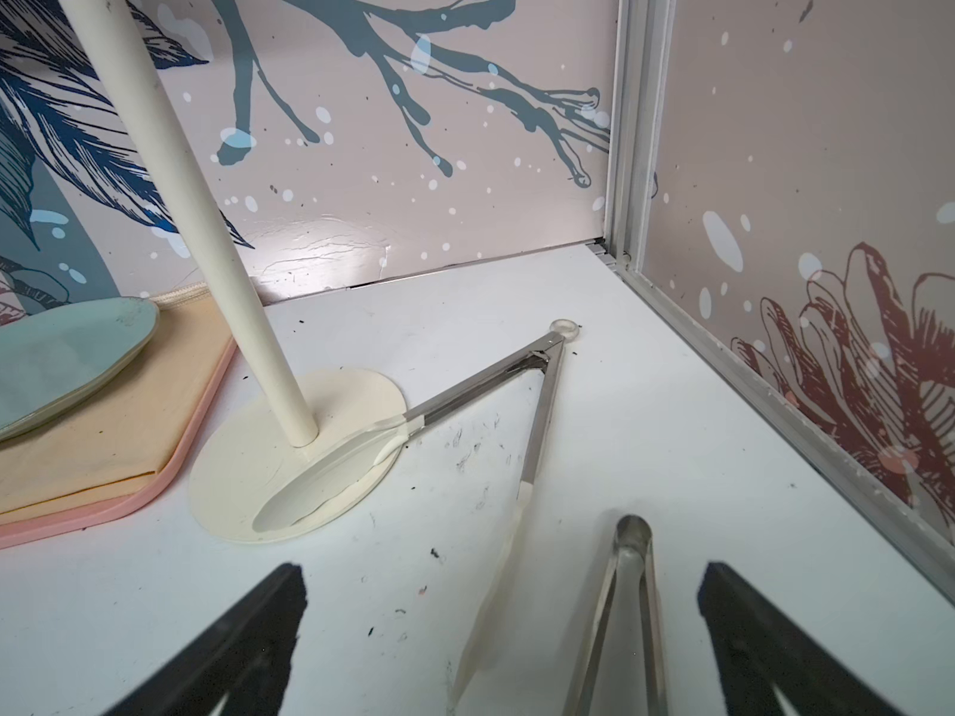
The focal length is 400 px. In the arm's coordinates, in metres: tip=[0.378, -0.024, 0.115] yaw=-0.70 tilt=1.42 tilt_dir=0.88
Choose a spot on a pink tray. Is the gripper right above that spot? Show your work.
Pink tray: at (68, 523)
Going straight down, the gripper lands: below the image
Error right in the image ≈ -0.257 m
Error up in the image ≈ 0.088 m
Image right, in the arm's axes = (cos(yaw), sin(yaw)) = (cos(-0.70), sin(-0.70)) = (0.765, -0.644)
Image up, in the arm's axes = (-sin(yaw), cos(yaw)) = (0.644, 0.765)
Move = error right × image right + error up × image up = -0.257 × (0.765, -0.644) + 0.088 × (0.644, 0.765) = (-0.140, 0.233) m
Goal = tip + move = (0.378, -0.024) + (-0.140, 0.233) = (0.238, 0.209) m
Distance to move = √((-0.140)² + 0.233²) = 0.272 m
Lined up (within 0.02 m)? 0.272 ≥ 0.02, so no
